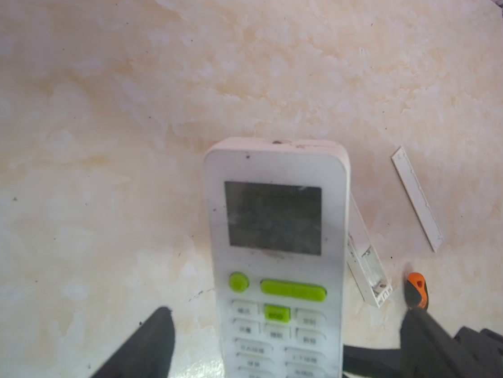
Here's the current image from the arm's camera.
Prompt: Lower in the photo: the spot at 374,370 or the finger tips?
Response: the spot at 374,370

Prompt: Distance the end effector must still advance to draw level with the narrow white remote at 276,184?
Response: 2.3cm

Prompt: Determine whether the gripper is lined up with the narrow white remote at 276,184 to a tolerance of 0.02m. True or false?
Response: false

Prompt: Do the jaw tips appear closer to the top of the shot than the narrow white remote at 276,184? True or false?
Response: false

